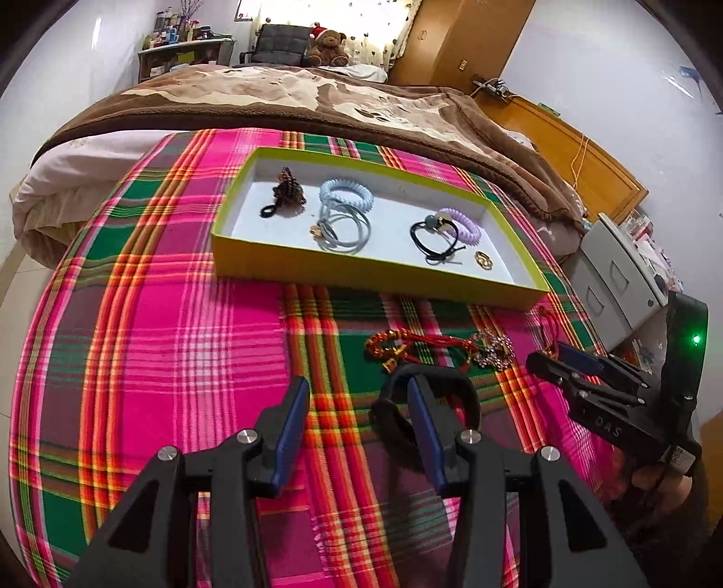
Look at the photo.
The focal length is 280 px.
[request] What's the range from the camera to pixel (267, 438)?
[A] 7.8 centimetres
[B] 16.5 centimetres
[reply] A
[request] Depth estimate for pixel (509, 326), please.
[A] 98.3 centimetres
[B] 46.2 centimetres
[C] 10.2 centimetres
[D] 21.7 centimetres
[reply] D
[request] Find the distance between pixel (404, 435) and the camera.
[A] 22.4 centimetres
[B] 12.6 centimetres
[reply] B
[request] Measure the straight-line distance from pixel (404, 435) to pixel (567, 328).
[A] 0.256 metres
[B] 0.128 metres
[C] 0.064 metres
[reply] A
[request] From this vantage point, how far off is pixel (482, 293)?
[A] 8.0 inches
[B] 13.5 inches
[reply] A
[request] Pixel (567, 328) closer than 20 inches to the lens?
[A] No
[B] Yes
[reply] B
